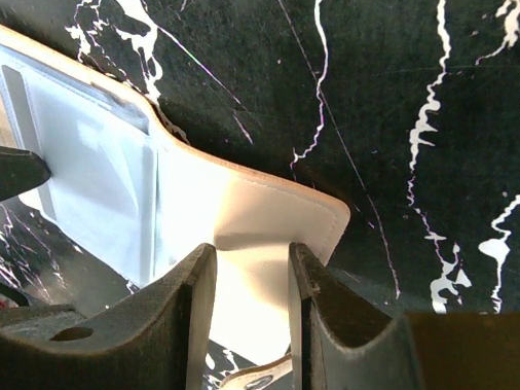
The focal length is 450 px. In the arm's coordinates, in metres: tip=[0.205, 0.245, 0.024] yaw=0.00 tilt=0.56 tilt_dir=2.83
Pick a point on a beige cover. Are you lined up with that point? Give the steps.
Beige cover: pixel (236, 208)
Going straight down, the gripper lands at: (254, 245)
Offset right in the image ≈ -0.006 m
Offset up in the image ≈ 0.014 m
Image right, in the arm's axes = (cos(yaw), sin(yaw)) = (cos(0.00), sin(0.00)) = (1.000, 0.000)
Image up, in the arm's axes = (-sin(yaw), cos(yaw)) = (0.000, 1.000)
Move = offset right · image right + offset up · image up = -0.006 · (1.000, 0.000) + 0.014 · (0.000, 1.000) = (-0.006, 0.014) m
Goal = tip + move = (0.205, 0.245) + (-0.006, 0.014) = (0.199, 0.259) m
Distance to move = √((-0.006)² + 0.014²) = 0.015 m
Lined up (within 0.02 m)? 0.015 < 0.02, so yes
